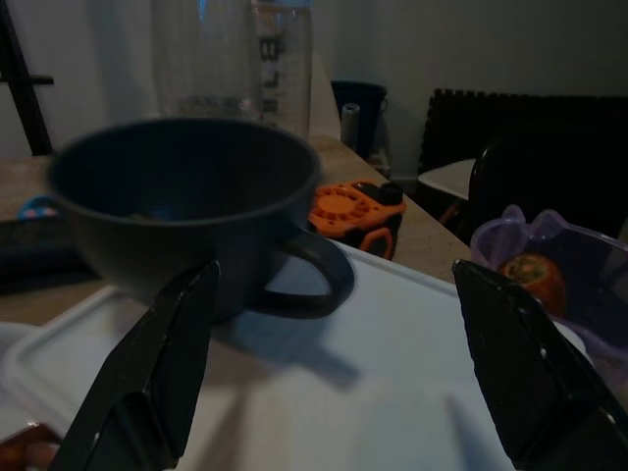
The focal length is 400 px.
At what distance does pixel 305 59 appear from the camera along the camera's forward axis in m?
0.442

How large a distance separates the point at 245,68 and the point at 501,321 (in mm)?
296

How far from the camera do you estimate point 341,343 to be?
17.1cm

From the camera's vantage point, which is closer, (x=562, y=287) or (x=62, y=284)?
(x=562, y=287)

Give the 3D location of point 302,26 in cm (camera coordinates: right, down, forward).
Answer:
(-1.5, -21.1, 41.5)

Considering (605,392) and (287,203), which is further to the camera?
(287,203)

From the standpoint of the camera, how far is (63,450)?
61 mm

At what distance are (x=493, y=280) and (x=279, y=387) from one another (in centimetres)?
9.4

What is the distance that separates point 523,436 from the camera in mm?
74

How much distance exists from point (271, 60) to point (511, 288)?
0.394m

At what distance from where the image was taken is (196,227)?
0.363 ft

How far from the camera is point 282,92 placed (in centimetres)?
44.2

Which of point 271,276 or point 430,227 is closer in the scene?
point 271,276

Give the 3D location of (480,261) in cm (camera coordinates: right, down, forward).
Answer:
(9.5, 1.7, 23.4)

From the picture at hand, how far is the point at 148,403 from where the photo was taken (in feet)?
0.216

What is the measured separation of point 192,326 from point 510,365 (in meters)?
0.066

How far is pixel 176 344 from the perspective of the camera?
7.7 centimetres

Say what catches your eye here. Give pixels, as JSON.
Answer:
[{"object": "dark cup", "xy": [186, 211]}]
